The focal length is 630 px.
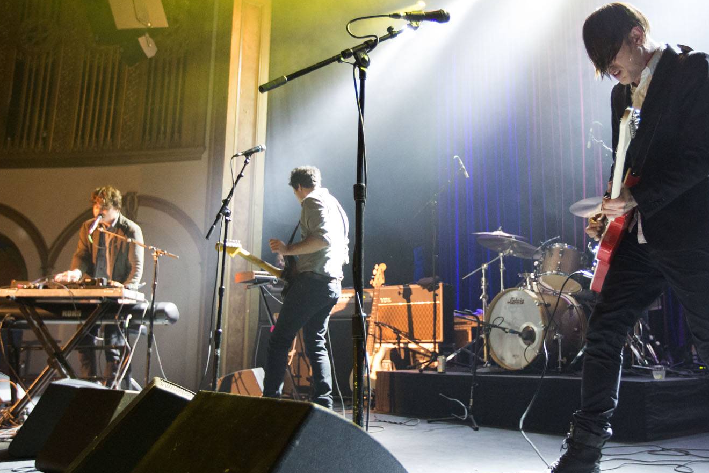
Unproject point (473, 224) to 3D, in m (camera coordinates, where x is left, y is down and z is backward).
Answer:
(-1.66, -0.16, -8.72)

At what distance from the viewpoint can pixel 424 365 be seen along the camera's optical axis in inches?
221

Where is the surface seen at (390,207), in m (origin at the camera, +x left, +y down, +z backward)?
(-0.54, -0.42, -9.15)

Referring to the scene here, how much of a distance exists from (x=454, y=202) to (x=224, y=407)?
7.92 m

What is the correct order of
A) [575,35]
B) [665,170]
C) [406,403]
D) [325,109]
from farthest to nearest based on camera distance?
[325,109], [575,35], [406,403], [665,170]

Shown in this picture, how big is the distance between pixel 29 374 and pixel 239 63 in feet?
14.0

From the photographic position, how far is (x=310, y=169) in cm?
417

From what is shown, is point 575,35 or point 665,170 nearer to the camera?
point 665,170

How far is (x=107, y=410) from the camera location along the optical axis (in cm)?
243

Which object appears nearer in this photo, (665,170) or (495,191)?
(665,170)

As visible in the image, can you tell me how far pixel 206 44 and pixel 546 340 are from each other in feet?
18.5

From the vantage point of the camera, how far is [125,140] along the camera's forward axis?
26.4 feet

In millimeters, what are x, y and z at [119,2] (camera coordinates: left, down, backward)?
(2650, -2659, -7384)

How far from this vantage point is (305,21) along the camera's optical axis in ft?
29.3

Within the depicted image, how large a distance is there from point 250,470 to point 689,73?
1865 mm

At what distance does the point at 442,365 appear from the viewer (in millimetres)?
5149

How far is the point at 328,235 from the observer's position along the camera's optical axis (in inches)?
151

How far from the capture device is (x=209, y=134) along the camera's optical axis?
25.2 ft

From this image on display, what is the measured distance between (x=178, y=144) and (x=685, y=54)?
6.59 metres

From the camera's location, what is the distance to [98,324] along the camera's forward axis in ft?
15.7

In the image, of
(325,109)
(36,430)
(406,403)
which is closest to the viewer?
(36,430)

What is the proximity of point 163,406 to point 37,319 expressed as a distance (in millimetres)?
3233

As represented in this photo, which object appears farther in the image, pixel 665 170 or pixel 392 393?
pixel 392 393
